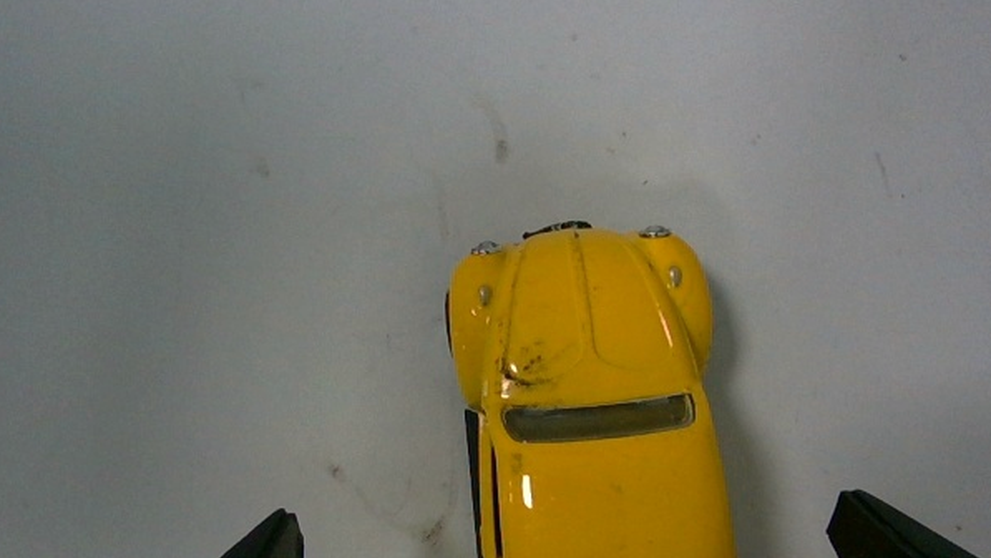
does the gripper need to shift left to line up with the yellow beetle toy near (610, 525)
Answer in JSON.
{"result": false}

